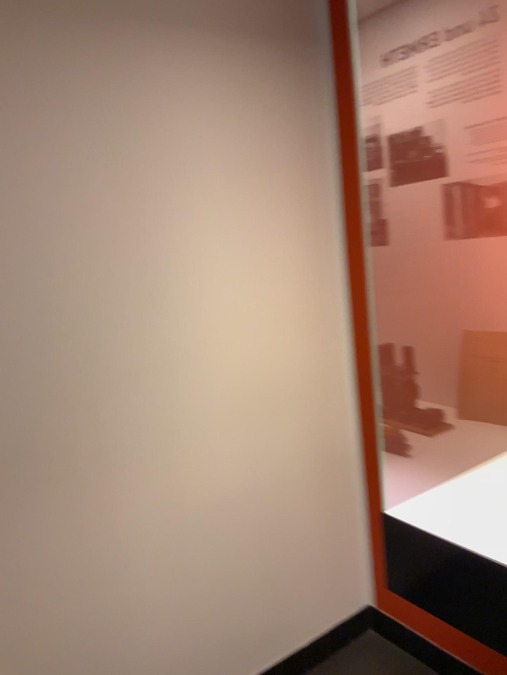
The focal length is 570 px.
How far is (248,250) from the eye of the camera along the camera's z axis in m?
1.63

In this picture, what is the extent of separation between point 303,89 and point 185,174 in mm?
500

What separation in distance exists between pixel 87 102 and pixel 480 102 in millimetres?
940

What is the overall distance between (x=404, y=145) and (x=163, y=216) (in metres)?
0.69

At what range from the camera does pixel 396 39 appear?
152cm

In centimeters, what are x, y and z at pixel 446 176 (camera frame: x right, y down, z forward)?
(51, -40, 148)

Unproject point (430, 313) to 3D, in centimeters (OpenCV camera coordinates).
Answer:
(50, -5, 160)

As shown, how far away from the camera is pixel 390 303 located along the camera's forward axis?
1709 mm

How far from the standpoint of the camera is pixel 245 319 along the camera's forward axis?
1.64 m

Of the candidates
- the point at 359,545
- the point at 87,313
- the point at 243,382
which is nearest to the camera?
the point at 87,313

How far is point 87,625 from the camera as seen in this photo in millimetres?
1427

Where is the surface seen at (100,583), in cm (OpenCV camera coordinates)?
(-39, 64, 144)

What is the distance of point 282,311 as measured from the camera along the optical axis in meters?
1.72

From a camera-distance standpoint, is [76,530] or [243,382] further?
[243,382]

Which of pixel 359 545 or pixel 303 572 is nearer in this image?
pixel 303 572

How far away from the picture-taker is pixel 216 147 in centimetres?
155

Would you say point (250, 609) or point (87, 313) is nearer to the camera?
point (87, 313)

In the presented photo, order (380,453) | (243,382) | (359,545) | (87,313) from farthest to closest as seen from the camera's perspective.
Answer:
(359,545) > (380,453) > (243,382) > (87,313)

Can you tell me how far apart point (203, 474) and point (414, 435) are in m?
0.64

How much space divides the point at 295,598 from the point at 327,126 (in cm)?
151

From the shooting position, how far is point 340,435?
6.19 feet

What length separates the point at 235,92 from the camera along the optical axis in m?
1.57

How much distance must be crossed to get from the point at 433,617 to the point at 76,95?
134cm
